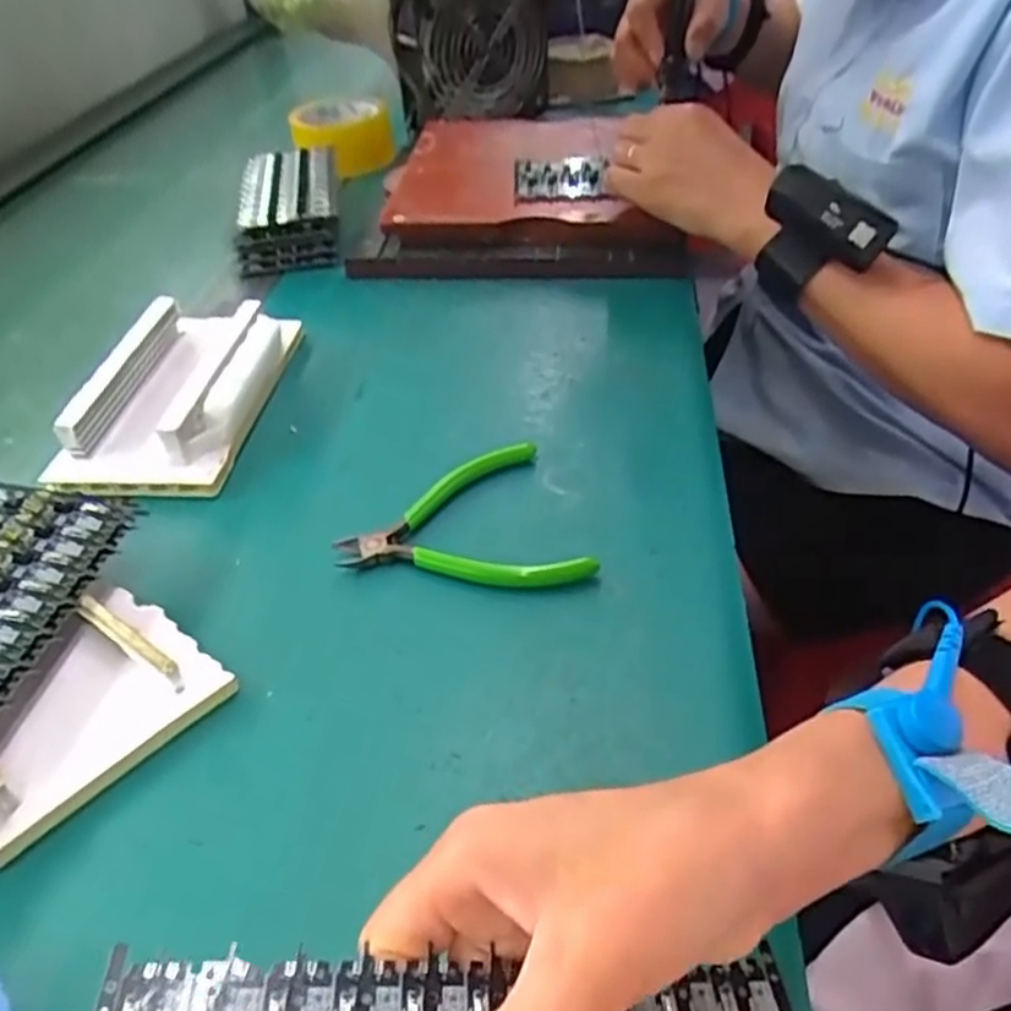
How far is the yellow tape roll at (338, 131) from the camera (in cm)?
78.8
